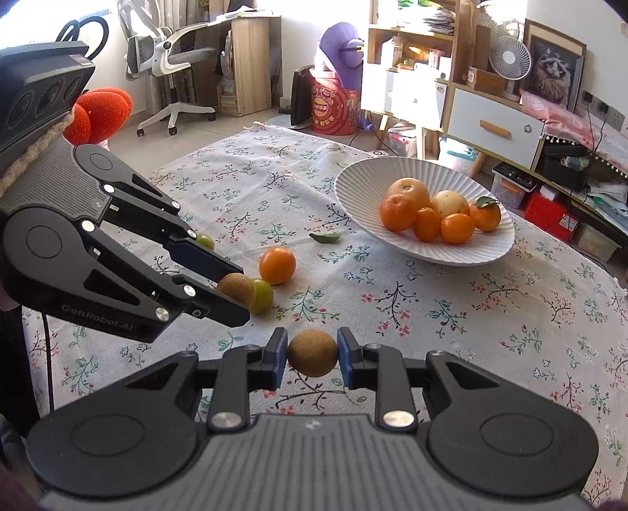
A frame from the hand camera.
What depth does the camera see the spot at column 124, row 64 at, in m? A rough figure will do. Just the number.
1.47
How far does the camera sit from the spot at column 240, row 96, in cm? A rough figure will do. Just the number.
160
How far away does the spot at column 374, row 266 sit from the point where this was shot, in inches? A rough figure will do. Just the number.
11
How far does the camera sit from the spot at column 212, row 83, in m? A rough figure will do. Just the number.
1.69
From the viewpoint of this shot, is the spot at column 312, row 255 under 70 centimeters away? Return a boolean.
true
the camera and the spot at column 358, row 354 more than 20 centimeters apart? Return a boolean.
false
